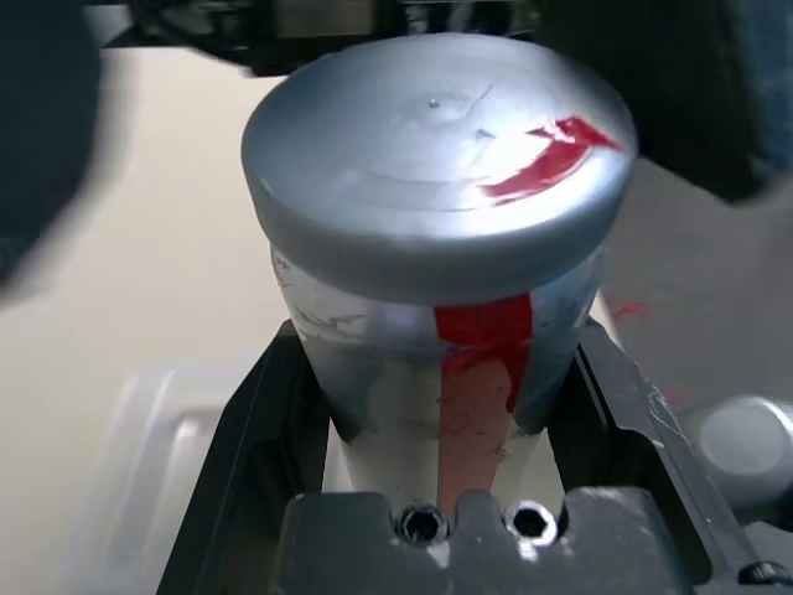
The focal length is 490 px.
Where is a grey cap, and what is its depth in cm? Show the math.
Location: (450, 167)
Edges: (250, 187), (636, 151)
Apparent size = √((636 − 250)² + (187 − 151)²) = 388 px
True size ≈ 5.1 cm
Depth = focal length × true size ÷ apparent size = 490 × 5.1 ÷ 388 = 6.4 cm
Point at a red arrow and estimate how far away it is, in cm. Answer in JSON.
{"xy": [571, 135], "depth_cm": 6.4}
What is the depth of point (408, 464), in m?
0.092
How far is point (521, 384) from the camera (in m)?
0.077
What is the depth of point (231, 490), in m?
0.071
